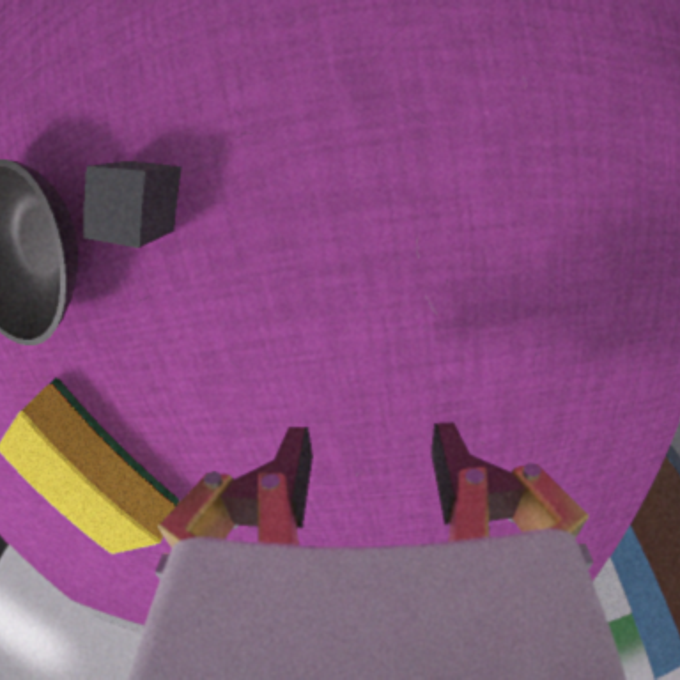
1. whats the distance to the bowl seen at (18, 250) from the gripper fingers
Options: 93.4 cm | 19.6 cm | 42.8 cm
19.6 cm
2. Would the gripper have to move left or right to meet the sponge seen at (85, 471)?
Options: left | right
left
3. What's the tool-frame vertical offset between the gripper's line and the sponge seen at (85, 471)?
Options: down by 6.5 cm | up by 6.5 cm
down by 6.5 cm
4. side-to-side offset of the cube seen at (130, 202) from fingertips
Options: right by 8.1 cm | left by 8.1 cm
left by 8.1 cm
5. Tell me whether pixel (335, 23) or pixel (103, 564) is closer to the end effector's fingertips.
Options: pixel (103, 564) | pixel (335, 23)
pixel (335, 23)
6. Camera view: pixel (46, 162) left or right of the gripper?
Options: right | left
left
7. How far forward of the tool tip is the sponge seen at (85, 471), along the tool axis?
Options: 6.0 cm | 4.0 cm | 2.6 cm
2.6 cm
